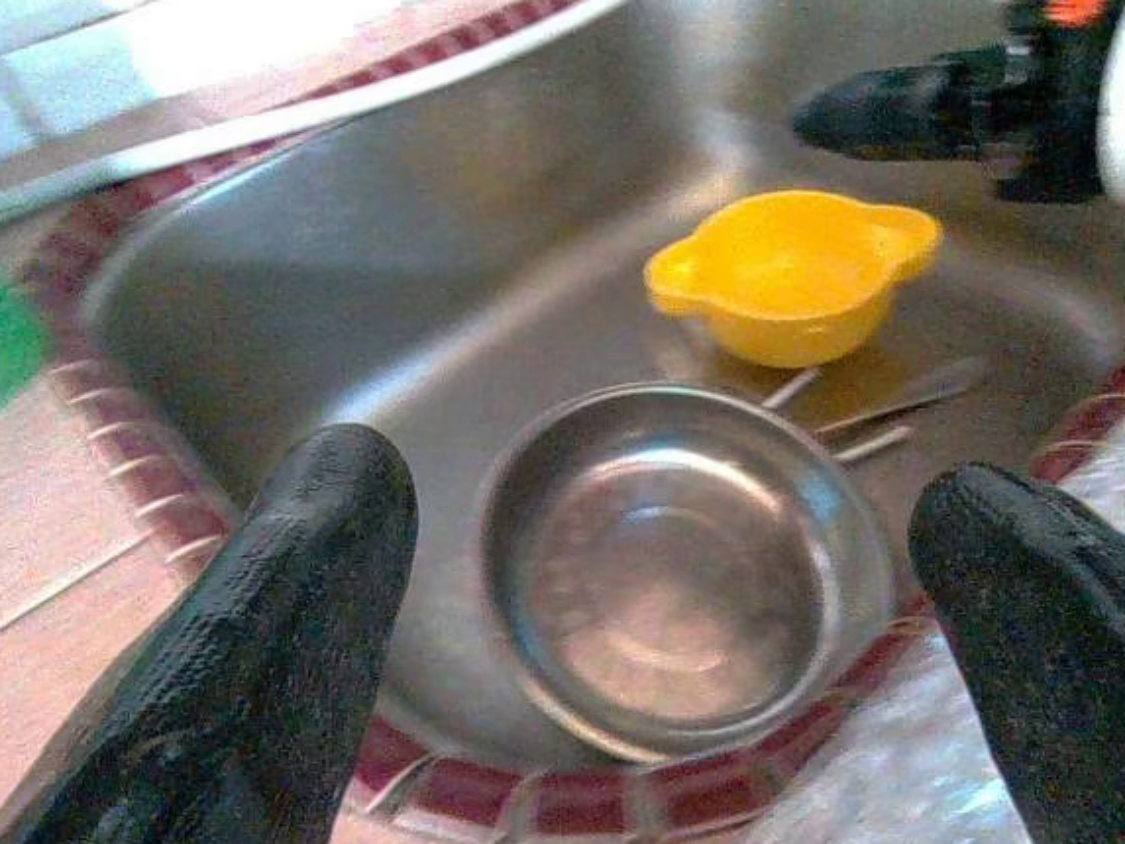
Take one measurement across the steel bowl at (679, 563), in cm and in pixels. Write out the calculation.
Actual size ≈ 15.8 cm
Opposite edges: (497, 629), (861, 499)
Apparent size = √((861 - 497)² + (629 - 499)²) = 387 px
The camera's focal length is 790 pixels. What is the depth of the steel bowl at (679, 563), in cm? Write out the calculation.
Distance from the camera = focal length · actual size / apparent size = 790 · 15.8 / 387 = 32.3 cm
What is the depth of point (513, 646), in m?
0.31
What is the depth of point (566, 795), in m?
0.14
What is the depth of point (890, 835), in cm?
11.0
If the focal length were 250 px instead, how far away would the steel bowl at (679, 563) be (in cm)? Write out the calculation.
Distance from the camera = focal length · actual size / apparent size = 250 · 15.8 / 387 = 10.2 cm
